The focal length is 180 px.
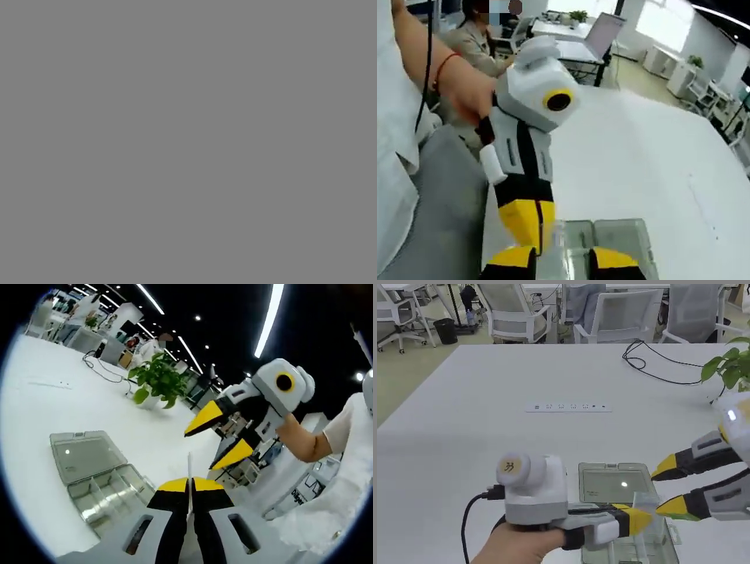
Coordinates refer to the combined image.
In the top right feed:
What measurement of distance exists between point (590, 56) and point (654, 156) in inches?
21.99

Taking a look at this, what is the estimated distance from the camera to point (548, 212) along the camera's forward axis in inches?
6.04

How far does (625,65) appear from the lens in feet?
13.12

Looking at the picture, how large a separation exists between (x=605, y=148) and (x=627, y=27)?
472.0 centimetres

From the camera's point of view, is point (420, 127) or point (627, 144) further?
point (627, 144)

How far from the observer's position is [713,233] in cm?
33.9

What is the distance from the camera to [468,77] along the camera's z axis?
19.1cm

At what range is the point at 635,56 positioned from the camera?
173.01 inches

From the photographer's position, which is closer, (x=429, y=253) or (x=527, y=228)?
(x=527, y=228)

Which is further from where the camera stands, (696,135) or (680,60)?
(680,60)

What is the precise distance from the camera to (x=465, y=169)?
305 millimetres

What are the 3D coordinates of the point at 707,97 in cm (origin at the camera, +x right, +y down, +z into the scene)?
(265.8, -90.4, 259.7)

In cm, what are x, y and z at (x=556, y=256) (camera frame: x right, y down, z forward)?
(-0.6, 9.6, 13.0)

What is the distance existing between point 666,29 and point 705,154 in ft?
16.05

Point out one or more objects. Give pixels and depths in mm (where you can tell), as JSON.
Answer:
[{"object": "laptop", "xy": [599, 36], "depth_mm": 818}, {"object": "person", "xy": [471, 27]}]

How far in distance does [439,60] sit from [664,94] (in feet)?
12.38

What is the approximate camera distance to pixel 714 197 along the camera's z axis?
0.44 meters

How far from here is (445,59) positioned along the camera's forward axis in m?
0.20
